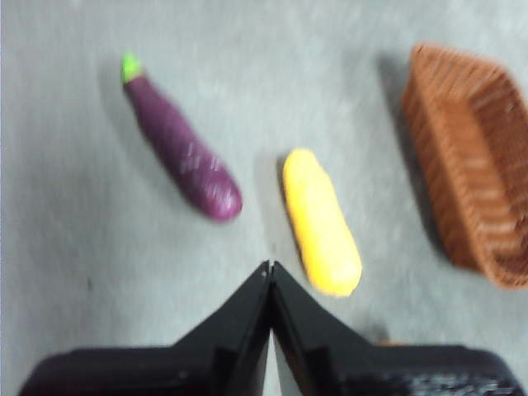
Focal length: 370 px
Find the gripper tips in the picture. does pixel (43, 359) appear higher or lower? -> lower
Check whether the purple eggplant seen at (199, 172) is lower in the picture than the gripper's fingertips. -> no
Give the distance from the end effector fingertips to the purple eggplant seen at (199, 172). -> 17.1 cm
